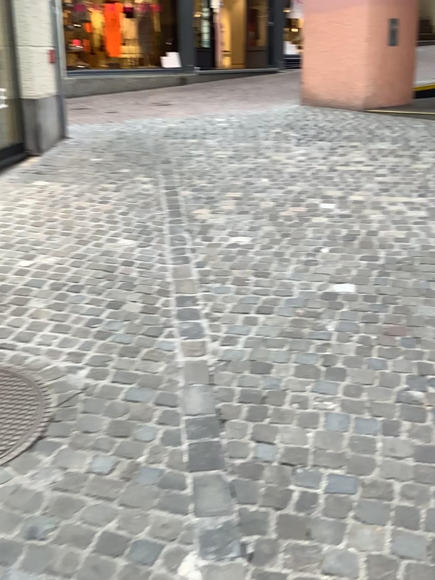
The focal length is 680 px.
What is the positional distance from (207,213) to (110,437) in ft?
8.00

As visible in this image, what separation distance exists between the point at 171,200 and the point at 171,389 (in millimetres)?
2425

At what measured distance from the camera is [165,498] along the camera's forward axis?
2.11 metres

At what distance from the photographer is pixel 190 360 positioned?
2844 millimetres

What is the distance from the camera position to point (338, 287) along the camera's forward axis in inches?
135

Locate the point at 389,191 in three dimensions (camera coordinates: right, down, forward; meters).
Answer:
(1.22, -0.70, 4.81)

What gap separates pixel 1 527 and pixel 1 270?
1.91 metres

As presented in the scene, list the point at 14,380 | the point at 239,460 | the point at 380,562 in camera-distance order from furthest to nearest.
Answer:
the point at 14,380 → the point at 239,460 → the point at 380,562

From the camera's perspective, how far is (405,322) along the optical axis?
3.06 m

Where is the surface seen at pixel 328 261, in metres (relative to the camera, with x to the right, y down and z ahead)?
(0.61, -0.16, 3.74)

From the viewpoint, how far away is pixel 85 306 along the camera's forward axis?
10.8ft

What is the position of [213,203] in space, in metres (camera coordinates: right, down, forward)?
(-0.03, -0.61, 4.76)

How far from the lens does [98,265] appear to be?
3753 millimetres

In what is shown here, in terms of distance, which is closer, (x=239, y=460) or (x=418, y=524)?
(x=418, y=524)

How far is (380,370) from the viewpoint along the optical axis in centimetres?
271

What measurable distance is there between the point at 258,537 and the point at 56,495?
624 millimetres

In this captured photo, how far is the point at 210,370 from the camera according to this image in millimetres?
2771

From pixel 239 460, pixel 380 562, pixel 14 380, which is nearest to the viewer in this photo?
pixel 380 562

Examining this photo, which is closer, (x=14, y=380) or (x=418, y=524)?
(x=418, y=524)

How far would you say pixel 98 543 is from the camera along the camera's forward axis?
1.94m

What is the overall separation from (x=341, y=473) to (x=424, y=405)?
0.49 m

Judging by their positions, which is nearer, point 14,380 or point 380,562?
point 380,562

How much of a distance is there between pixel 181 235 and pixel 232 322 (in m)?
1.19
